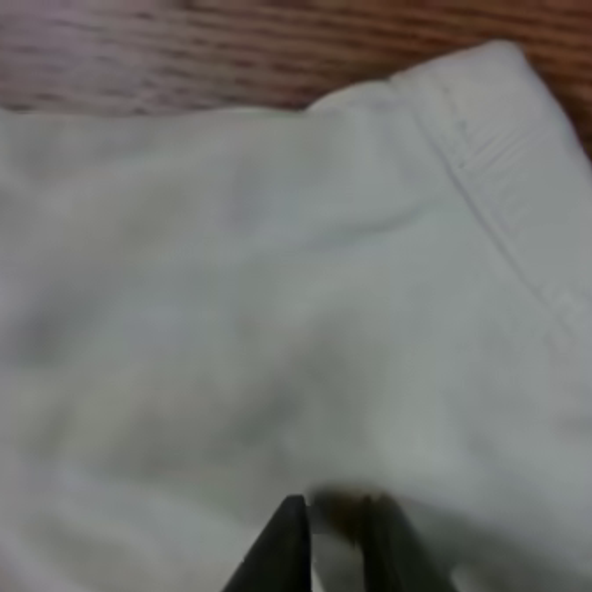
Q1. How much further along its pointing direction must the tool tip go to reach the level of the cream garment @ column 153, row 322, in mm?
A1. 16 millimeters

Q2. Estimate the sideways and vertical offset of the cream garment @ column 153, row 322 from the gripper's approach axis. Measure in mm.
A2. left 34 millimeters; up 29 millimeters

